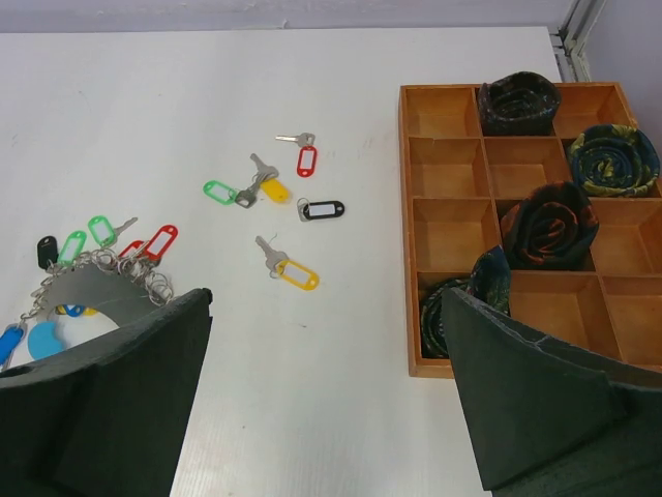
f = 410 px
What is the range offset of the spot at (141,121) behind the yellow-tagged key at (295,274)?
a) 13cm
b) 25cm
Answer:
a) 13cm
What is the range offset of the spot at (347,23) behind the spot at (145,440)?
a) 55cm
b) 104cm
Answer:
a) 55cm
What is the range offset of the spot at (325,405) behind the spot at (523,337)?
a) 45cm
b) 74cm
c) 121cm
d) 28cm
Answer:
d) 28cm
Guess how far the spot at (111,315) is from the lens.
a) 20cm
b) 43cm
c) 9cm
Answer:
b) 43cm
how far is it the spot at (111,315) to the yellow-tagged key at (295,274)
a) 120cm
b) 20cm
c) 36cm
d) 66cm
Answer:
b) 20cm
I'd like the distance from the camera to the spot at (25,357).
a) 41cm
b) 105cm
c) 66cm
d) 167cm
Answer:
a) 41cm
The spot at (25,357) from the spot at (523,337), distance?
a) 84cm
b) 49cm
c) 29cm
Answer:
b) 49cm
